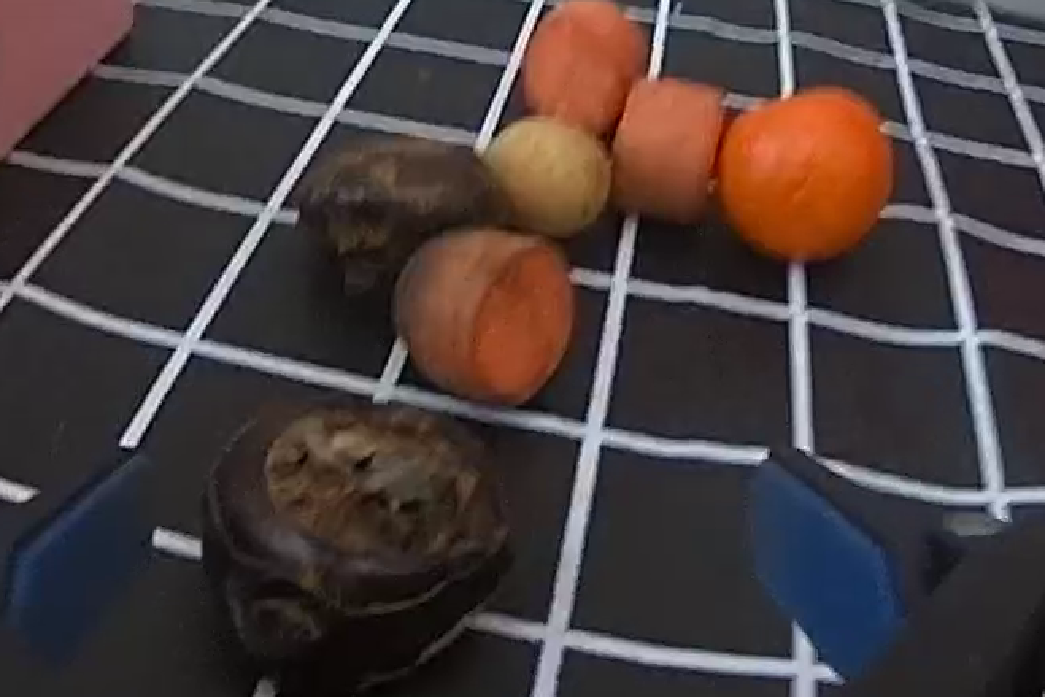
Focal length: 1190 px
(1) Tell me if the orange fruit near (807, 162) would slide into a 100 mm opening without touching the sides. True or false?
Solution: True
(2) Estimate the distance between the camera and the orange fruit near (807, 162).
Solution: ~244 mm
